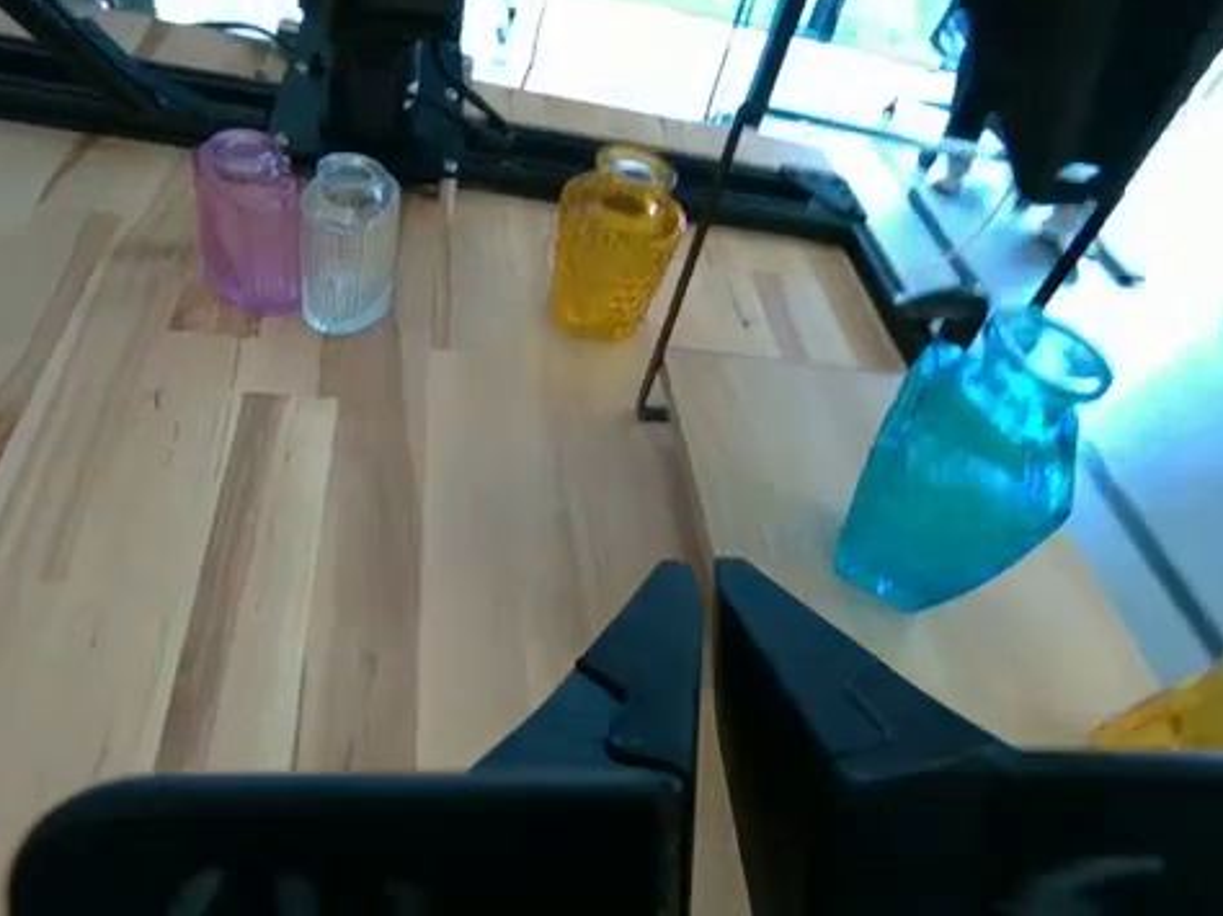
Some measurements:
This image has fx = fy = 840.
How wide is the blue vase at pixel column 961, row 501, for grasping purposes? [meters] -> It measures about 0.072 meters.
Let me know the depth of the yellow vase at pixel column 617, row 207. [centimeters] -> It's 46.8 centimeters away.
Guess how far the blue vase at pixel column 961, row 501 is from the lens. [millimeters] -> Somewhere near 306 millimeters.
